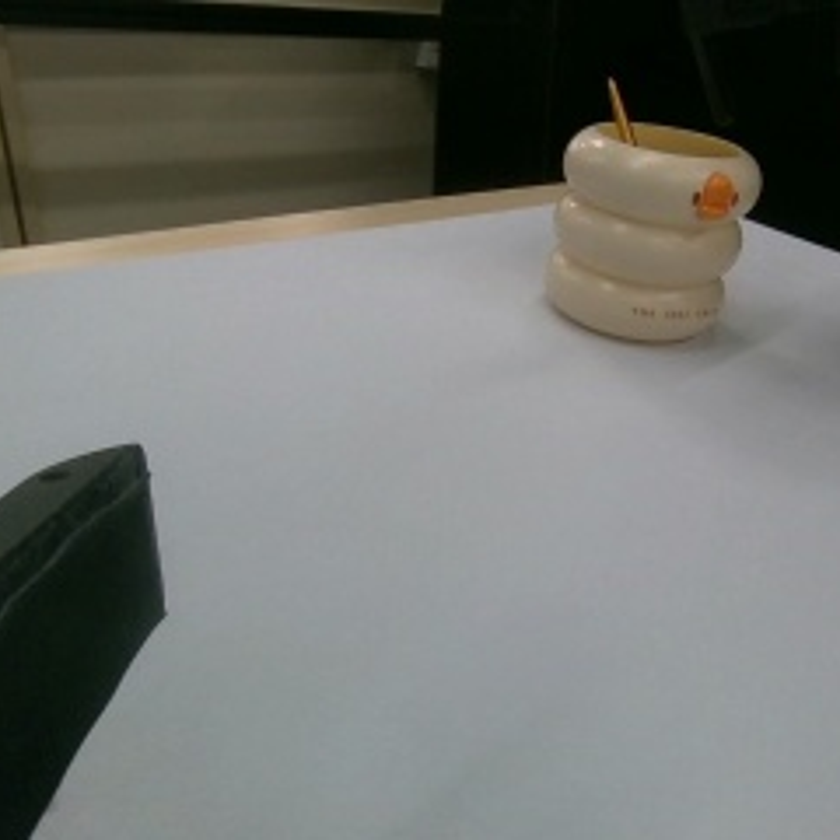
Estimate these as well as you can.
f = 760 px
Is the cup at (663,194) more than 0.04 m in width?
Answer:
yes
